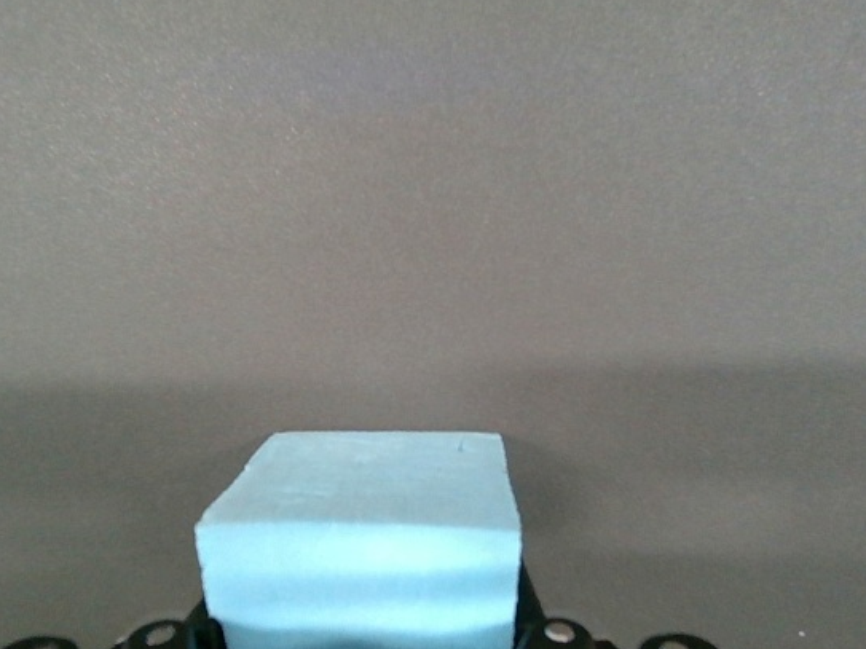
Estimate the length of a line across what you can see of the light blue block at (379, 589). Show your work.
Actual span ≈ 6.0 cm
Endpoints: (204, 589), (515, 589)
Span in pixels = 515 - 204 = 311 px
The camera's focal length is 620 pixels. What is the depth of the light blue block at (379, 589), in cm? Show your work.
Distance from the camera = focal length * actual span / span in pixels = 620 * 6.0 / 311 = 12.0 cm
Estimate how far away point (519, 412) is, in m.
0.17
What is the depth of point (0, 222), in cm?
16.3
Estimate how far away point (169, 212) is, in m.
0.16
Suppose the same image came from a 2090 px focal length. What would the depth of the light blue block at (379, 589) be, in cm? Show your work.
Distance from the camera = focal length * actual span / span in pixels = 2090 * 6.0 / 311 = 40.3 cm
